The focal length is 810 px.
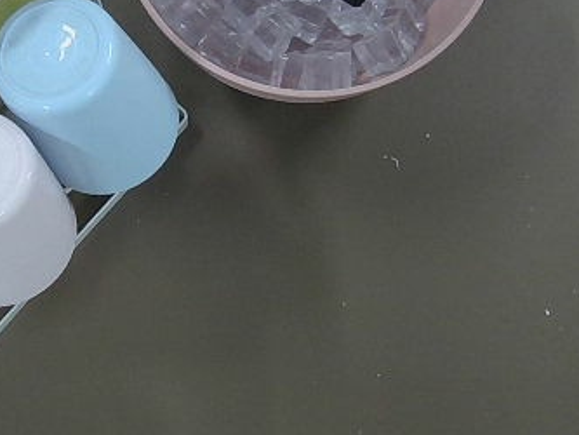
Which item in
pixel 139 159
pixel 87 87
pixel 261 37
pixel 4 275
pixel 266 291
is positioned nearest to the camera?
pixel 87 87

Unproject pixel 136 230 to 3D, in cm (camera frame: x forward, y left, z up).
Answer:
(47.8, 9.1, -0.8)

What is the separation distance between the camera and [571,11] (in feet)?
1.716

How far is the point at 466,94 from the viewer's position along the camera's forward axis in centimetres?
50.9

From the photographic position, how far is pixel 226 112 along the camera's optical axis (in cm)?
49.4

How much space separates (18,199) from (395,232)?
246 millimetres

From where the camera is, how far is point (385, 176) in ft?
1.631

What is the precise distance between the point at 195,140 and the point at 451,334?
19.0 cm

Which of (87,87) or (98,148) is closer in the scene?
(87,87)

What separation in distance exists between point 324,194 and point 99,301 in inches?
5.85

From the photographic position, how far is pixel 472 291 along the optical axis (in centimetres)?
49.2

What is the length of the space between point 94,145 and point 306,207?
17.2 centimetres

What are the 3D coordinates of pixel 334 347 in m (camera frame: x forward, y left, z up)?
(0.479, -0.026, -0.075)

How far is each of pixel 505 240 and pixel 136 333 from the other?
0.226 m

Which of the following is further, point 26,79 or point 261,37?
point 261,37

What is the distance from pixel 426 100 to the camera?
50.7cm

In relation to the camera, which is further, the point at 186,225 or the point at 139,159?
the point at 186,225

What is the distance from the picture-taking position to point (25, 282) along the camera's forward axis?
36.5 centimetres

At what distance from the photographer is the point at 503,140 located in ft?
1.664

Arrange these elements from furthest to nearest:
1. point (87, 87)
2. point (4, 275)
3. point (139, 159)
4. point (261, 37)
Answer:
point (261, 37)
point (139, 159)
point (4, 275)
point (87, 87)

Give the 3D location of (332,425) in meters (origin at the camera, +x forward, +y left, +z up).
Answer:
(0.473, -0.024, -0.119)

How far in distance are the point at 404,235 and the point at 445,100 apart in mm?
89

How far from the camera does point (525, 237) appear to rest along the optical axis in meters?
0.499
